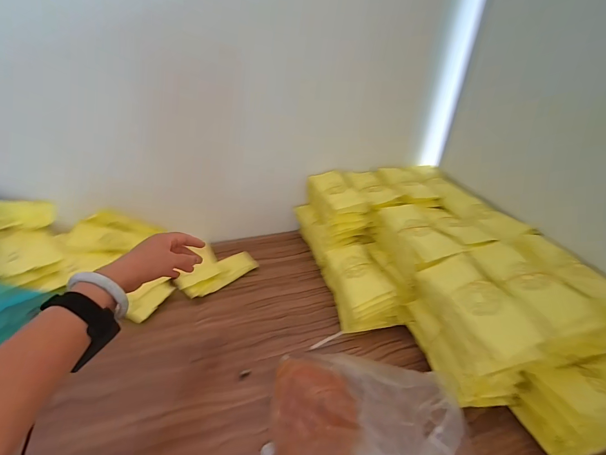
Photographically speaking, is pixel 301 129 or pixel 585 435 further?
pixel 301 129

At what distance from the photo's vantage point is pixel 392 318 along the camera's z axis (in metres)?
0.578

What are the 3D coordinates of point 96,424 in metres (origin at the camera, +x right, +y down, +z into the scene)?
(-0.291, 0.279, 0.427)

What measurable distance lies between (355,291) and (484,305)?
21.0 cm

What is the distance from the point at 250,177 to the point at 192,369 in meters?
0.527

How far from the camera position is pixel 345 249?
65.2cm

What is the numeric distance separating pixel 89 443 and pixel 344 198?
58.6 cm

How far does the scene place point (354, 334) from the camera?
1.893 feet

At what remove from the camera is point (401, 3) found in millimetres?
660

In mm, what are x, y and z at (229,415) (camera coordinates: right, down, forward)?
(-121, 310, 497)

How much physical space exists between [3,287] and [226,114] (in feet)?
1.985

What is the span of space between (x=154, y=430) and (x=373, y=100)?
0.829 m

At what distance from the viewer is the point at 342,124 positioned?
2.701ft

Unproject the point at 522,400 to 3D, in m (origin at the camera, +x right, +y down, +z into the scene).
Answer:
(0.328, 0.258, 0.447)

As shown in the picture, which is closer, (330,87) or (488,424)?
(488,424)

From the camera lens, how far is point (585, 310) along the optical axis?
0.397 meters

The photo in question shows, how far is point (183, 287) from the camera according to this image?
0.645 m

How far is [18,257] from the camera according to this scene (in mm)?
562

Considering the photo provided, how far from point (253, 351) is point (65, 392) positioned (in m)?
0.279

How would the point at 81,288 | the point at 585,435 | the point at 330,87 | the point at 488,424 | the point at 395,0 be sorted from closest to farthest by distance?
the point at 81,288 < the point at 585,435 < the point at 488,424 < the point at 395,0 < the point at 330,87

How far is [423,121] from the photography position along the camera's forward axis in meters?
0.792

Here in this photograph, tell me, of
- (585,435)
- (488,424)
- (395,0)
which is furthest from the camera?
(395,0)
